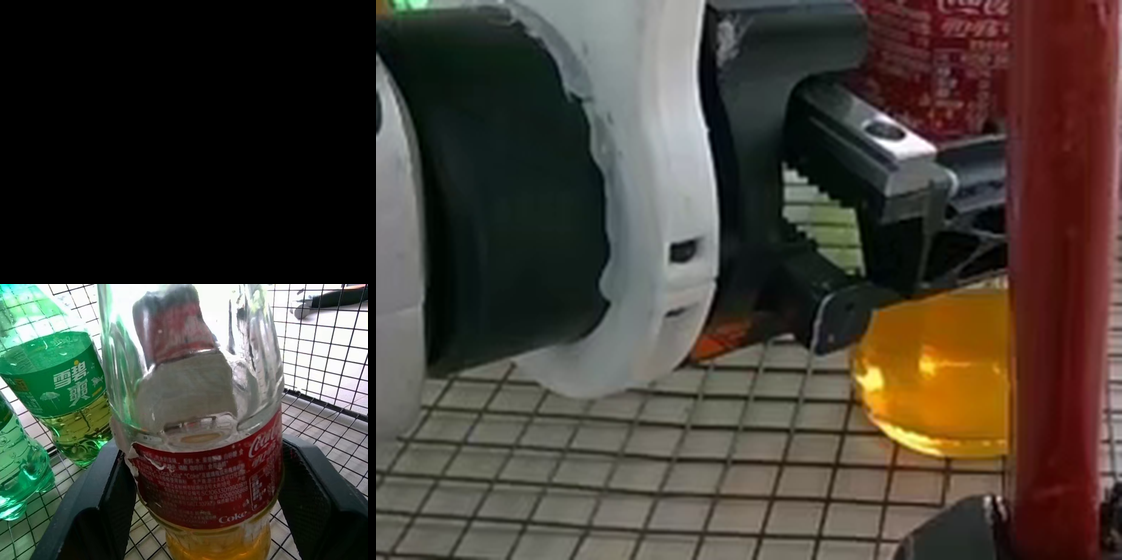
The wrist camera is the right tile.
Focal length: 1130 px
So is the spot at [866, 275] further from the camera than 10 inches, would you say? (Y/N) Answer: N.
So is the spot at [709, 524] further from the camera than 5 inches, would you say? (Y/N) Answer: Y.
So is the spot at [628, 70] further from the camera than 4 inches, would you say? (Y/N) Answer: Y.
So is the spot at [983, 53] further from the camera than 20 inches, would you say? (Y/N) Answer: N.
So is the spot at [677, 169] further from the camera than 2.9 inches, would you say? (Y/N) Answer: Y.
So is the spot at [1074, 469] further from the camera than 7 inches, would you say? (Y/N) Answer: N.
